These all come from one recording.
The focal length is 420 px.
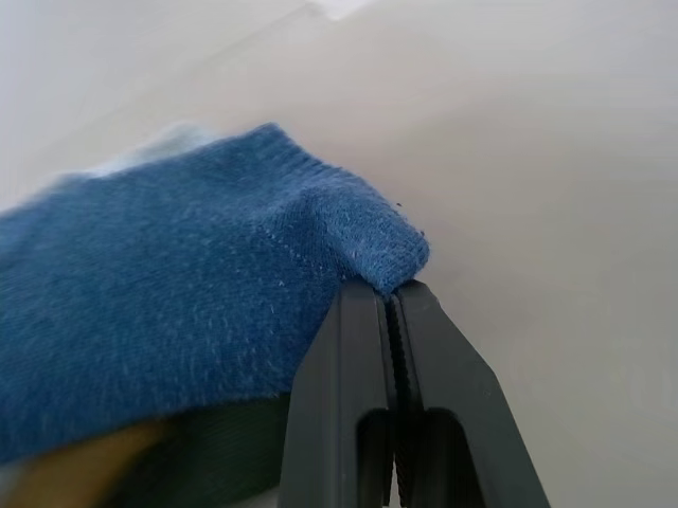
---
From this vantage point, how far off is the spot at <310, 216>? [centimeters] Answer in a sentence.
The distance from the camera to the spot at <310, 216> is 10.7 cm.
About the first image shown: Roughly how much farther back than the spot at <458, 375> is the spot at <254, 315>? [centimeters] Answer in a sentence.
The distance from the camera to the spot at <254, 315> exceeds that to the spot at <458, 375> by 3.9 cm.
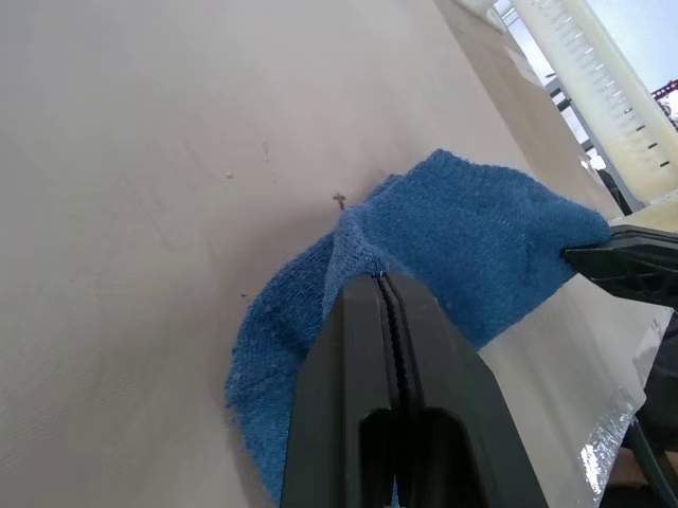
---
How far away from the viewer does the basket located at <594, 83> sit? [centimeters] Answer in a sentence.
Measured from the camera, the basket located at <594, 83> is 36.8 cm away.
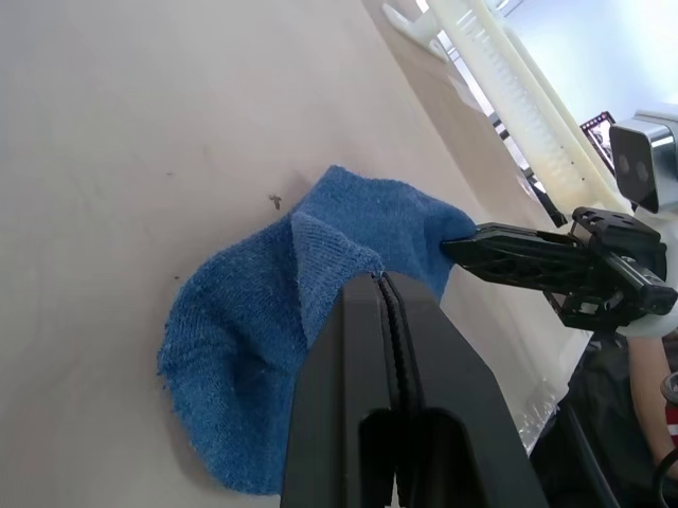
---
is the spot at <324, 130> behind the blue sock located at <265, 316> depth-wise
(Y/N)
Y
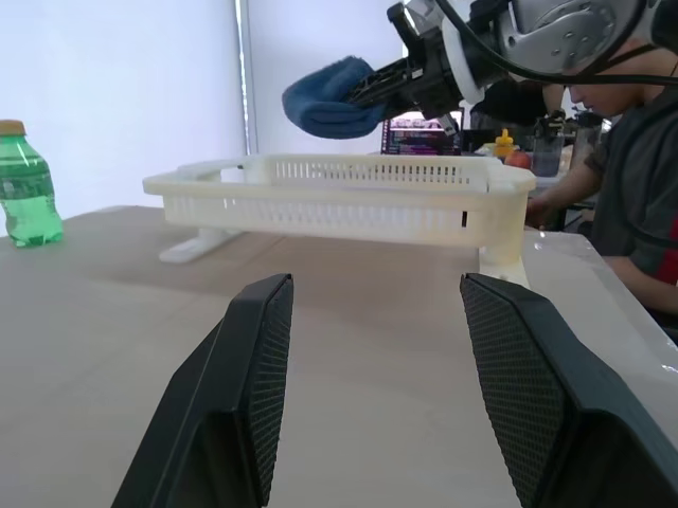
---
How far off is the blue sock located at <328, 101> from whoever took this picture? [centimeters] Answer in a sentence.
The depth of the blue sock located at <328, 101> is 35.5 cm.
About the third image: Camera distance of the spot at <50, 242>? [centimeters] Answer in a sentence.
The spot at <50, 242> is at a depth of 11.8 cm.
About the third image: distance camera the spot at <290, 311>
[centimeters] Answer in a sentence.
The distance from the camera to the spot at <290, 311> comes out to 14.0 cm.
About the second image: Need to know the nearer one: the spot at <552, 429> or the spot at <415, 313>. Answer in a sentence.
Of the spot at <415, 313> and the spot at <552, 429>, the one nearer the lens is the spot at <415, 313>.
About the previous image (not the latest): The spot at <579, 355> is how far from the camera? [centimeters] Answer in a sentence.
Seen from the camera, the spot at <579, 355> lies at a depth of 39.2 cm.
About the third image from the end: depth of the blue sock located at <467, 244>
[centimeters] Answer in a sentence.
In camera coordinates, the blue sock located at <467, 244> has a depth of 16.9 cm.
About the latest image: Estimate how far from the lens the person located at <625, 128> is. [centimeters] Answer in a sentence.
The person located at <625, 128> lies at roughly 86.4 cm from the camera.
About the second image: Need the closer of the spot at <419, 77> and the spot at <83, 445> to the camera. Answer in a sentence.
Of the spot at <419, 77> and the spot at <83, 445>, the camera is closer to the spot at <83, 445>.
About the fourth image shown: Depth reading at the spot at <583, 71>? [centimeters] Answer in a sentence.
Looking through the camera, the spot at <583, 71> is about 26.8 cm away.
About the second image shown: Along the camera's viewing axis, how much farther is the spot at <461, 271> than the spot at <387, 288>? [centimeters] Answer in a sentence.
Measured from the camera, the spot at <461, 271> sits behind the spot at <387, 288> by 7.8 cm.
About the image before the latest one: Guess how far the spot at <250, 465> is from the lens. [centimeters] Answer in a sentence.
From the lens, the spot at <250, 465> is about 11.9 cm away.
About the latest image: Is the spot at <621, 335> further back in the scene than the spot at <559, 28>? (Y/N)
Y
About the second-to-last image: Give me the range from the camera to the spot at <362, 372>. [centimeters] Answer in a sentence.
The distance from the camera to the spot at <362, 372> comes out to 6.2 cm.
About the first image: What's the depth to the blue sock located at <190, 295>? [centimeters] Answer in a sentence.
The estimated depth of the blue sock located at <190, 295> from the camera is 10.6 cm.
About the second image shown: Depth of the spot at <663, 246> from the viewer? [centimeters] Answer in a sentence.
The range from the camera to the spot at <663, 246> is 17.5 cm.
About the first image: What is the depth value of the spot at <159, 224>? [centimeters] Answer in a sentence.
From where the picture was taken, the spot at <159, 224> is about 12.2 cm away.
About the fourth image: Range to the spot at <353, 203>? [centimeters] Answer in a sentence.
The range from the camera to the spot at <353, 203> is 33.0 cm.
